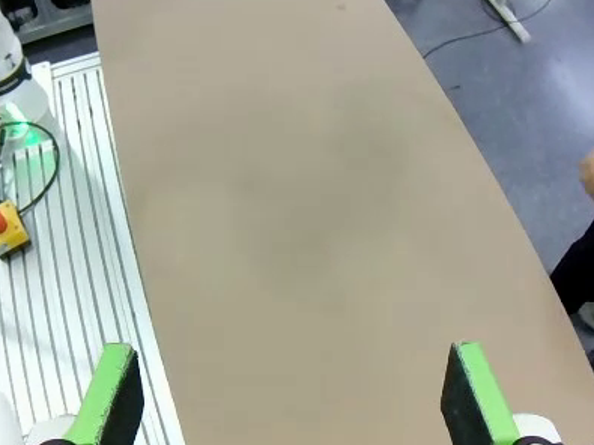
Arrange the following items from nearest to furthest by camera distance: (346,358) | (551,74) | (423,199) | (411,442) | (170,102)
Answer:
(411,442) → (346,358) → (423,199) → (170,102) → (551,74)

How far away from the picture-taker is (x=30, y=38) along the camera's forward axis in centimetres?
207.6

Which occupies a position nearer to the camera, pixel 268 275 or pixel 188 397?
pixel 188 397

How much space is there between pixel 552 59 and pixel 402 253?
2.011 meters

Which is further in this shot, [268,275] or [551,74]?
[551,74]

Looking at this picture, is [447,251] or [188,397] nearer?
[188,397]

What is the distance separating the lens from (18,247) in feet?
3.059

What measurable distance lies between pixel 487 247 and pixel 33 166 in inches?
34.22

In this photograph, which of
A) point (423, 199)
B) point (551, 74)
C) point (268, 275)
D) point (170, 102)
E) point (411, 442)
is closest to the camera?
point (411, 442)

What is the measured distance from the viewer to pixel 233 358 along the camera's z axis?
728mm

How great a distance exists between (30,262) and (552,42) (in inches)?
97.10

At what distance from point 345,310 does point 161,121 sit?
44.7 centimetres

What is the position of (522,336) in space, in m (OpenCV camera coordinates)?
(0.341, 0.171, 0.767)

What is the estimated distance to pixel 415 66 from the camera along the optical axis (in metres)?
1.007

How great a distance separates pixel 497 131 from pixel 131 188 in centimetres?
168.3

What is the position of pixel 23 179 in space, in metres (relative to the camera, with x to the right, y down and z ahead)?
(-0.548, -0.086, 1.001)

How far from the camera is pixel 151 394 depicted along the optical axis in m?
0.823

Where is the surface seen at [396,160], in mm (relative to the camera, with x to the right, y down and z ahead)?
(166, -104, 898)

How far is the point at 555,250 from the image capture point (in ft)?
6.096

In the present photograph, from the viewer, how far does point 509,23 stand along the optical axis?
2.384 metres

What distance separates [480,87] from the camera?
7.229 ft

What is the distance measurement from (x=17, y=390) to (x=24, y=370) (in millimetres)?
37

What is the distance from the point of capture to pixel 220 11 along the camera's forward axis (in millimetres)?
1050
